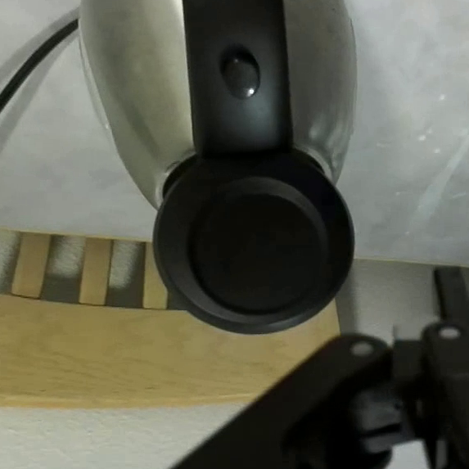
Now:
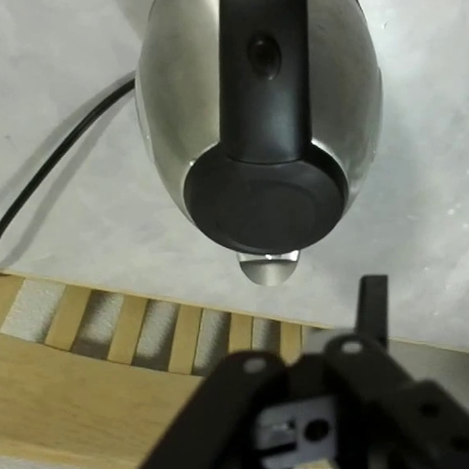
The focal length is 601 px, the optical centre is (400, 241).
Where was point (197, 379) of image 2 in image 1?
[174, 312]
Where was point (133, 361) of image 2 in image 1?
[107, 300]
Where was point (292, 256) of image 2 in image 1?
hidden
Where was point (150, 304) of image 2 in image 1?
[115, 241]
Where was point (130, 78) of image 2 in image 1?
[68, 21]
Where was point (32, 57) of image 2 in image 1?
out of view
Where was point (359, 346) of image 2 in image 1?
on the gripper
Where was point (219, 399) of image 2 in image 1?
on the gripper
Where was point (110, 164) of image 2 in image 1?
[54, 112]
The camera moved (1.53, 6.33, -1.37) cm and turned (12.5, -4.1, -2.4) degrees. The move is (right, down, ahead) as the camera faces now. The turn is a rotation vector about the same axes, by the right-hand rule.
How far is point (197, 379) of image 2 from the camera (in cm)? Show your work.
In image 1: (174, 312)
Lens distortion: small
Corrected for the turn = (174, 312) rotated by (-12.5, 4.1, 2.4) degrees = (207, 438)
Disparity in y = 438 - 379 = 59 px
Pixels from centre = 438 - 241 = 197 px
Depth = (focal length * move down - pixels from centre * move ahead) / disparity = (601 * 6.33 - 197 * (-1.37)) / 59 = (3804.33 - (-269.89)) / 59 = 4074.22 / 59 = 69.1 cm
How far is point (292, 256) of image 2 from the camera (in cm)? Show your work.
In image 1: hidden, so can't triangulate
Depth by eye ~ 37.1 cm
